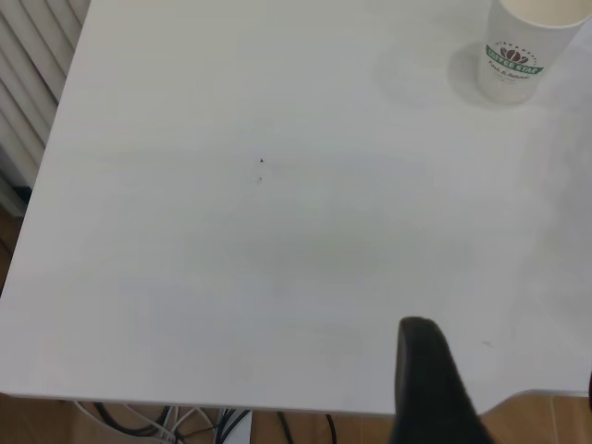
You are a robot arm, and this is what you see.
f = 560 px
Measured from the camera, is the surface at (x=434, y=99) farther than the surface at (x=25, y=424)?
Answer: Nope
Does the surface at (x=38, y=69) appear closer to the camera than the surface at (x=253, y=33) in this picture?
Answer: Nope
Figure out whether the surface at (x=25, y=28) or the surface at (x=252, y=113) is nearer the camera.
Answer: surface at (x=252, y=113)
